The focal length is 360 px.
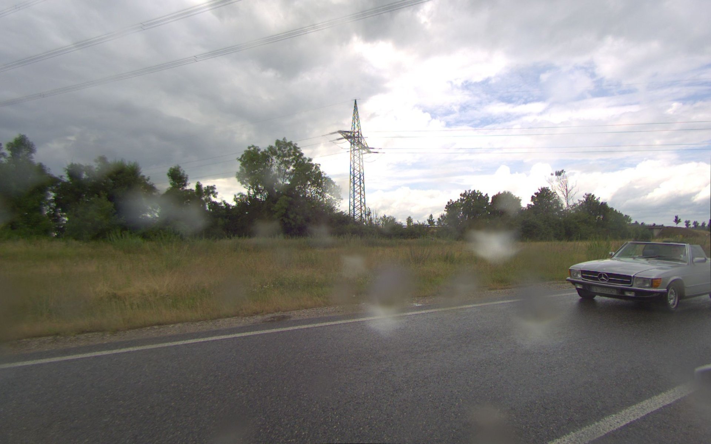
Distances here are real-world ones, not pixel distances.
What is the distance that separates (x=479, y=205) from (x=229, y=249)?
217 feet

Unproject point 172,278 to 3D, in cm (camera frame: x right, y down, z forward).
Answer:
(-465, 131, 914)

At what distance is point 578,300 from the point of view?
303 inches

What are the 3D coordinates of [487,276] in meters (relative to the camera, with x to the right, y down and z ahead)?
(4.06, 1.56, 11.49)

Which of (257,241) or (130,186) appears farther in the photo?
(130,186)

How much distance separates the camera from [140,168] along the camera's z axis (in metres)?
40.2

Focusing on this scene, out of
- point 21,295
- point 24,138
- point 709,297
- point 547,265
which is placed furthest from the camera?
point 24,138

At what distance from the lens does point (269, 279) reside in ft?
33.3

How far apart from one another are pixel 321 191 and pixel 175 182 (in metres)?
17.6

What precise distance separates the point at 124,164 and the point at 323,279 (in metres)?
38.7

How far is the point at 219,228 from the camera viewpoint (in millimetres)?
46156

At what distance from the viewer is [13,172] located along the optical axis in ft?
109

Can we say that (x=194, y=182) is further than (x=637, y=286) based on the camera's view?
Yes

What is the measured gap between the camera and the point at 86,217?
2988cm

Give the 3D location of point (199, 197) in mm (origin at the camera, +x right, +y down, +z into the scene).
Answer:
(-20370, -3332, 46729)

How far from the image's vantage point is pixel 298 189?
145ft

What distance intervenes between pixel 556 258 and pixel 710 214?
267 feet

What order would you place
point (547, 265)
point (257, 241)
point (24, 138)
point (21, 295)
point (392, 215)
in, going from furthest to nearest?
point (392, 215), point (24, 138), point (257, 241), point (547, 265), point (21, 295)

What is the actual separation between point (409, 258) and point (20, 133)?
3861 centimetres

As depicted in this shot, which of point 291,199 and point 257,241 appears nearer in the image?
point 257,241

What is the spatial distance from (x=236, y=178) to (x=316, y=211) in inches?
494

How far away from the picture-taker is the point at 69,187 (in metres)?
35.8

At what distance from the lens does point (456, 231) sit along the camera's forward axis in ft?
254
